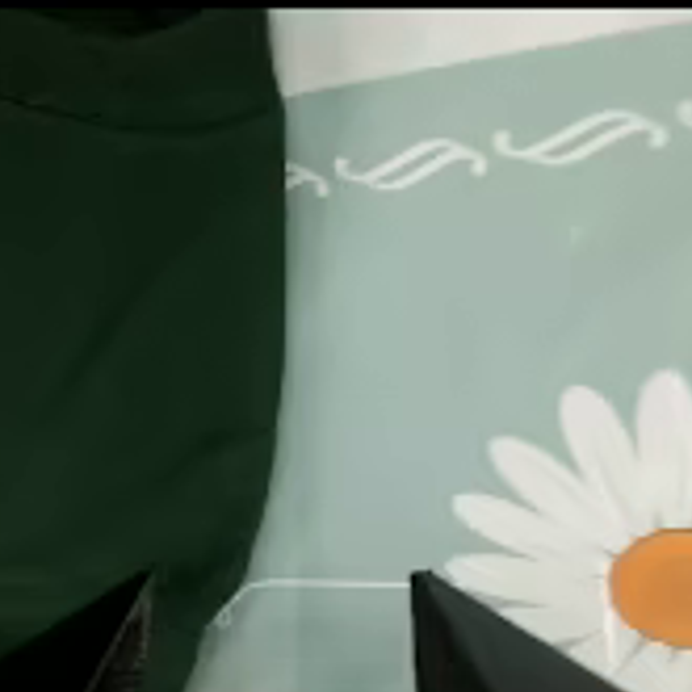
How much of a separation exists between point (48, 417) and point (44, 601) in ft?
0.25

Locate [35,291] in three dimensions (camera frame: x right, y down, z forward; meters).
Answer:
(-0.085, -0.015, 0.260)

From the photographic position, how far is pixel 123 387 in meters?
0.27

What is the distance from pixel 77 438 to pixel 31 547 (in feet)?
0.17

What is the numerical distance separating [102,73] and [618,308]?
0.13 metres

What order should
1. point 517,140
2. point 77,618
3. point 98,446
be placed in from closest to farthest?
point 77,618
point 517,140
point 98,446

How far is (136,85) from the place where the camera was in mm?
224

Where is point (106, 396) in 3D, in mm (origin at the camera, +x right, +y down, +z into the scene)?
(-68, 14, 269)

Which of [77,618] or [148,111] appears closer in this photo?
[77,618]

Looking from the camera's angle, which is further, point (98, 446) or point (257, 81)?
point (98, 446)

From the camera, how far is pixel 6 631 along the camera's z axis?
1.080ft

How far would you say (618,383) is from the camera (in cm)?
22.6

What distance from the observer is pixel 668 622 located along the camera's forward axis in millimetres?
250

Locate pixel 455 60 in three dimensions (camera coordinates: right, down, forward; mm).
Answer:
(22, -59, 207)

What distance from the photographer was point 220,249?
23.7 cm

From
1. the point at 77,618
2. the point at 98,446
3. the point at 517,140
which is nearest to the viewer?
the point at 77,618

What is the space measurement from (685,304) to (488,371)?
46 millimetres

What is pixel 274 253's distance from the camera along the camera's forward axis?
0.23m

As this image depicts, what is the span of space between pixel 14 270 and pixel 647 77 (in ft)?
0.54

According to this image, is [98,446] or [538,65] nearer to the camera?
[538,65]

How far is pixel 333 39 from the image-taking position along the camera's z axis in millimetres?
212

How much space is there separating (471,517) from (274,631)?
8.2 centimetres

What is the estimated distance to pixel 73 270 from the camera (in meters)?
0.25
